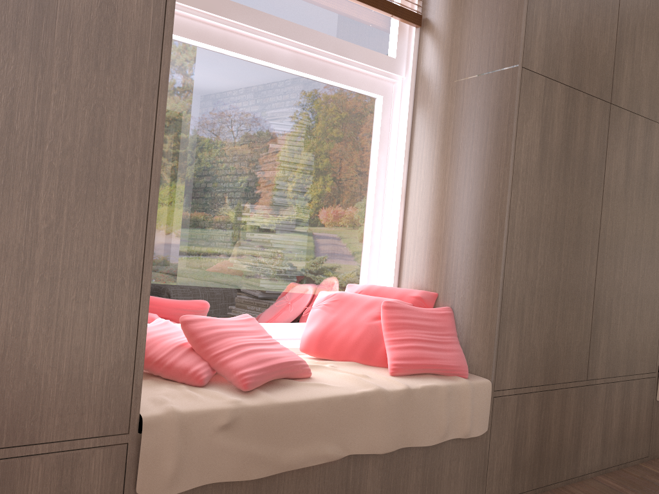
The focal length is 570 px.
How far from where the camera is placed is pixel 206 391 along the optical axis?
172 cm

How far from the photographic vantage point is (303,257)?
2604 millimetres

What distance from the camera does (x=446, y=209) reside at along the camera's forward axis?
256 cm

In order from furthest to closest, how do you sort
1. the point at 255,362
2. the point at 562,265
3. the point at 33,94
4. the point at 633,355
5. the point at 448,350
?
the point at 633,355
the point at 562,265
the point at 448,350
the point at 255,362
the point at 33,94

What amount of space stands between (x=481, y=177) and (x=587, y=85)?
71 centimetres

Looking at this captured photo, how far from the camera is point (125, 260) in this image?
56.7 inches

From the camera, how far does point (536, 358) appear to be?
246 centimetres

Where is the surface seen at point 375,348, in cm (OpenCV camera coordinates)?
(19, 41, 230)

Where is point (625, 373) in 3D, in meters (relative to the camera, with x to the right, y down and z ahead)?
(1.51, 0.64, 2.91)

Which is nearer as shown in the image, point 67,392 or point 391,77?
point 67,392

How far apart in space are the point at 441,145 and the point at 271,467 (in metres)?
1.60

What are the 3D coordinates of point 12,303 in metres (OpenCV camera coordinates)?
(-0.72, 0.13, 1.30)

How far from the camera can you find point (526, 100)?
234 cm

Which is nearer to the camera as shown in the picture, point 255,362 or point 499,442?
point 255,362

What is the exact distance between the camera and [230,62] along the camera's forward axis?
2.35m

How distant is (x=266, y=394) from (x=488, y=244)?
1.14 metres

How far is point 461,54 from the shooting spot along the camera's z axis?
255 centimetres

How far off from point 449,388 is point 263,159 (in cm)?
121

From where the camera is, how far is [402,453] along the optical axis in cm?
203

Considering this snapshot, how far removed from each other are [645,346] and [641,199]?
2.54 feet

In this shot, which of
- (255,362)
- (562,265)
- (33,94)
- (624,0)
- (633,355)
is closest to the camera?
(33,94)

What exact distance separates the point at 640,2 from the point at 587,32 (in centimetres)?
51
